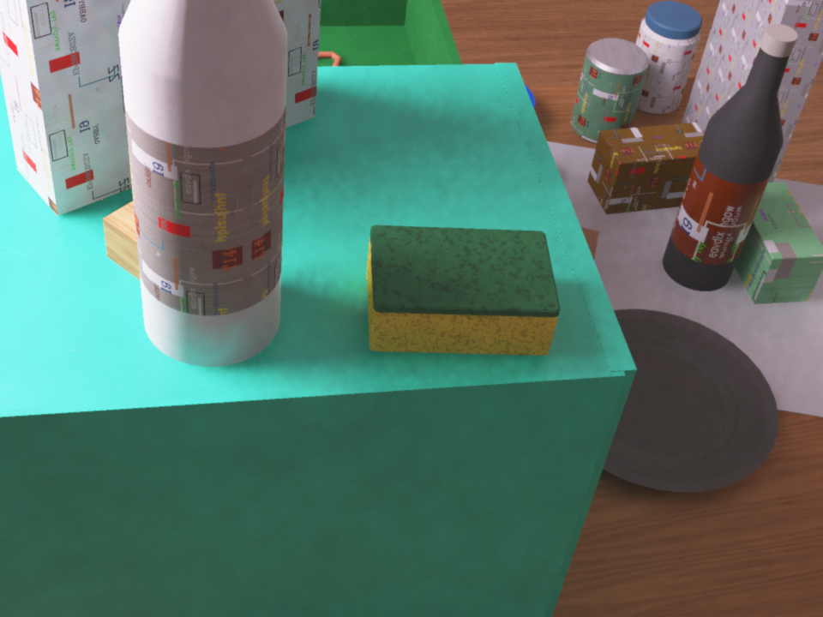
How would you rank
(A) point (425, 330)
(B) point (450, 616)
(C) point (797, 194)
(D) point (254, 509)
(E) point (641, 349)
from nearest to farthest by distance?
(A) point (425, 330), (D) point (254, 509), (B) point (450, 616), (E) point (641, 349), (C) point (797, 194)

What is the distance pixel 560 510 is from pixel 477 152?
0.798ft

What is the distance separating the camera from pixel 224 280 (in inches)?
24.02

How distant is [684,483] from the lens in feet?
3.599

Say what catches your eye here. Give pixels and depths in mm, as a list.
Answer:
- box [779, 251]: 1256 mm
- jar [667, 54]: 1458 mm

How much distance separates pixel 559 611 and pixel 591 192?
563mm

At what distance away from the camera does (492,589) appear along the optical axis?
824 millimetres

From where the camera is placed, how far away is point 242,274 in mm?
612

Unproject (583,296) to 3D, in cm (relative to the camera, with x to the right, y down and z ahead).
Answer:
(10.3, -0.7, 72.1)

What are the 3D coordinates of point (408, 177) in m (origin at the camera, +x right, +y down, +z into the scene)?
(-0.002, -0.085, 0.785)

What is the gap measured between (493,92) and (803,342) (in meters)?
0.567

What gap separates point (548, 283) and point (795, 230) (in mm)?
700

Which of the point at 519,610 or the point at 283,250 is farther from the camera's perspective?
the point at 519,610

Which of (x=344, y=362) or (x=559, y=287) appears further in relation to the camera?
(x=559, y=287)

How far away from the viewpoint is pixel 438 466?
71.2 centimetres

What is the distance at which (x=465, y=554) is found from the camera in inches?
30.98

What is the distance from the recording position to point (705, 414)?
117.2cm

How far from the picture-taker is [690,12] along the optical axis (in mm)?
1468
